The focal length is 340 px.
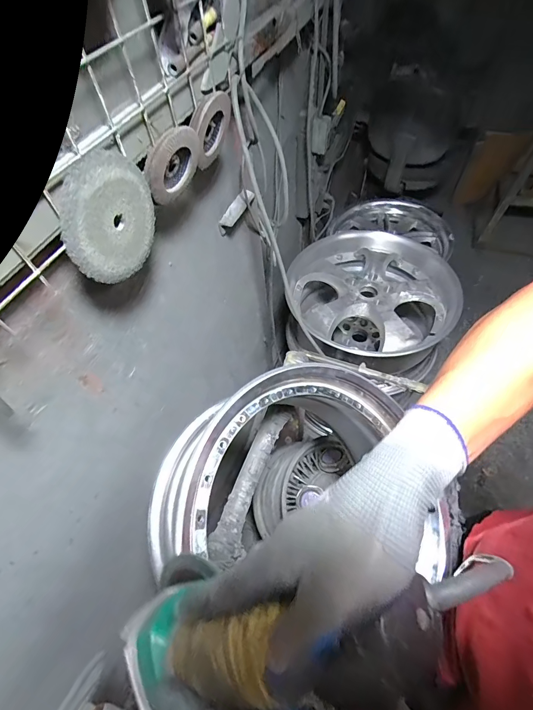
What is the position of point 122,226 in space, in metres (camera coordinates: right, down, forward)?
(-0.165, -0.147, 0.387)

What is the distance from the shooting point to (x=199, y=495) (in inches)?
16.31

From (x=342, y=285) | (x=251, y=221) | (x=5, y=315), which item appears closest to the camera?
(x=5, y=315)

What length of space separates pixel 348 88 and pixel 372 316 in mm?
1042

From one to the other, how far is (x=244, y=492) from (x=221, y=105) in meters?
0.603

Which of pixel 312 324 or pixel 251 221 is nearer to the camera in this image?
pixel 251 221

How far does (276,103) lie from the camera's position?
35.53 inches

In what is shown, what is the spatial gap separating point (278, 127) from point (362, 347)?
2.352 ft

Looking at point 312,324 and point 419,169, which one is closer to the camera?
point 312,324

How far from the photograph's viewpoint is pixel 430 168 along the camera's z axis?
62.77 inches

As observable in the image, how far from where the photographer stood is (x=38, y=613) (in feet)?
1.706

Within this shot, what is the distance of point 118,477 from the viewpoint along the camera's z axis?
633mm

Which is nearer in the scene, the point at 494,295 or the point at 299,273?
the point at 299,273

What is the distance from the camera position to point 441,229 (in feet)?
4.300

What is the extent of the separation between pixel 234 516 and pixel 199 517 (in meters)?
0.191

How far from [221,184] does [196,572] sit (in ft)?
2.109

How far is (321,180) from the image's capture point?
1.291 metres

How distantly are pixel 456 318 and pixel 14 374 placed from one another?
95.8cm

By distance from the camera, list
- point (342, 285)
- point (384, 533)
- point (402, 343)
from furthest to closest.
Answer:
point (342, 285) > point (402, 343) > point (384, 533)

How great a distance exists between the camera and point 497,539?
35.0 cm

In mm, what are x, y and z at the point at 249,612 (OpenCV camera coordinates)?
(-11, 161, 211)

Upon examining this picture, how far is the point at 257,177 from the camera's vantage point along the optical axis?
715 millimetres

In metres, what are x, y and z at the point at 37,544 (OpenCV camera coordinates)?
(-0.328, 0.272, 0.484)
